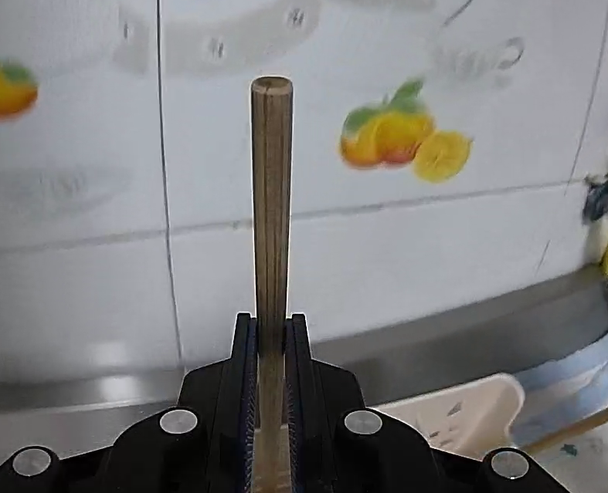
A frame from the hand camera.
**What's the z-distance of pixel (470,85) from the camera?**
277mm

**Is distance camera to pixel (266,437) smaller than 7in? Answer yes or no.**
Yes

